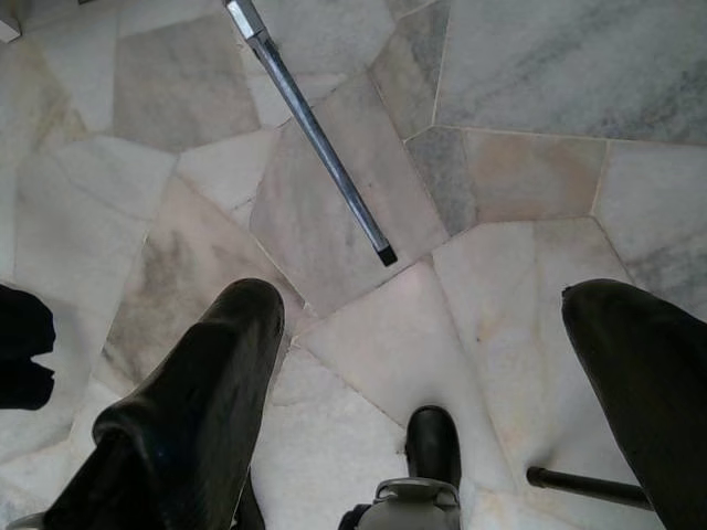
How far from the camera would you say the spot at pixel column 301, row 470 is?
0.652 m from the camera.
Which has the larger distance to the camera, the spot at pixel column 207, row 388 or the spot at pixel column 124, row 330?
Farther: the spot at pixel column 124, row 330
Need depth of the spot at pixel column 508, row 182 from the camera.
Roughly 0.663 m from the viewpoint.
